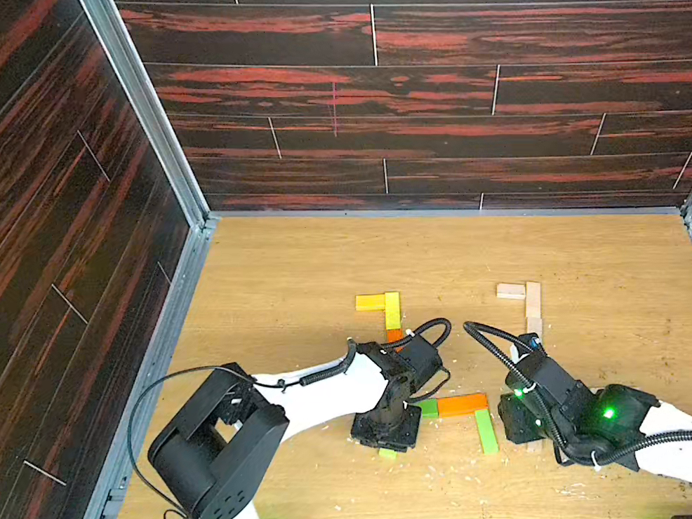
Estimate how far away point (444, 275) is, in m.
1.098
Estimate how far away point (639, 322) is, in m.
1.035
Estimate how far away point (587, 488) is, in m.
0.834
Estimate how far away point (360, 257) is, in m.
1.147
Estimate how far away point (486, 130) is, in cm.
105.7
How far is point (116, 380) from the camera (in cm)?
93.4
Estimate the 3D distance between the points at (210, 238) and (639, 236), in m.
0.996
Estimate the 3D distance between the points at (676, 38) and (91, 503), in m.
1.292
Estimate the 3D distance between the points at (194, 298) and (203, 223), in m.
0.234
